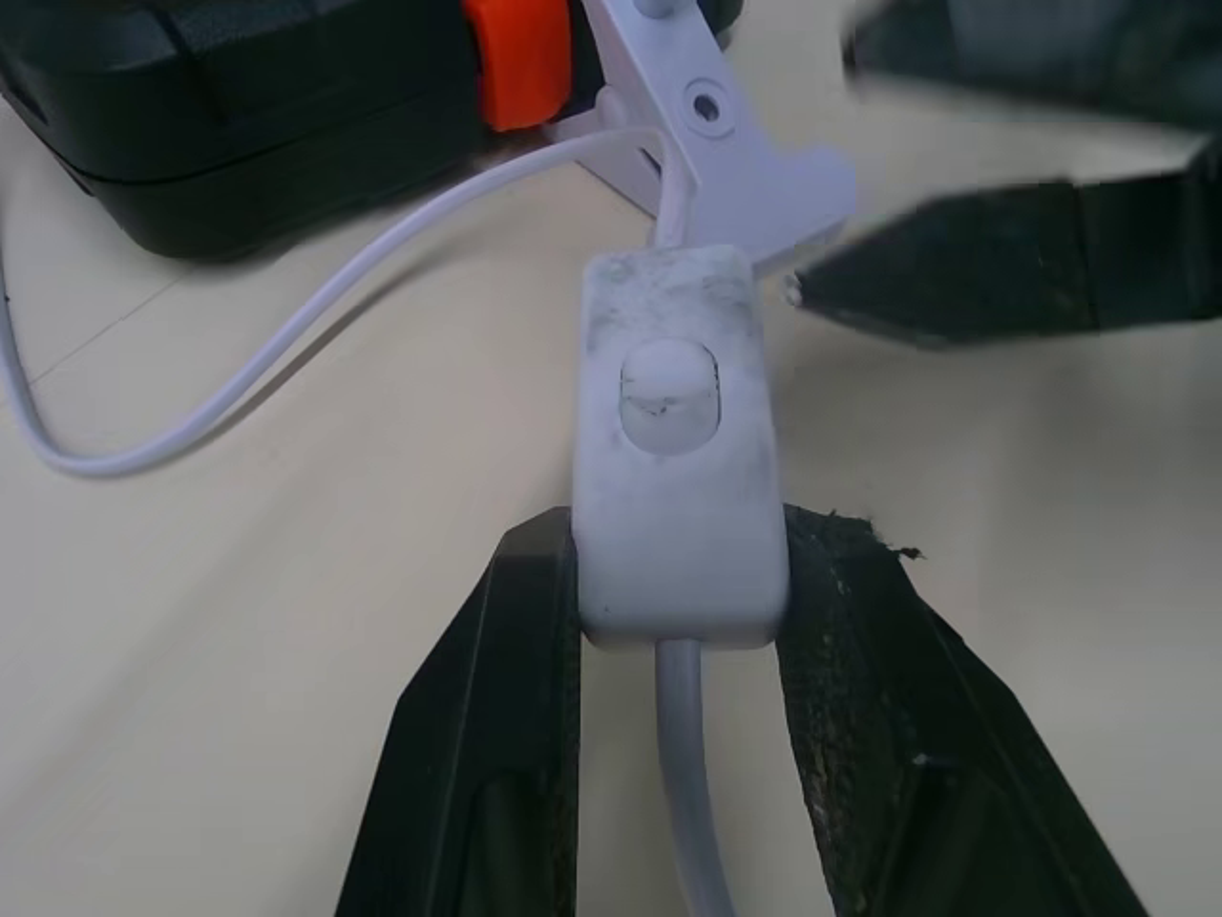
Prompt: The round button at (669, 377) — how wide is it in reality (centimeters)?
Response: 1.1

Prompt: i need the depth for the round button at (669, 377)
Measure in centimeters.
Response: 8.8

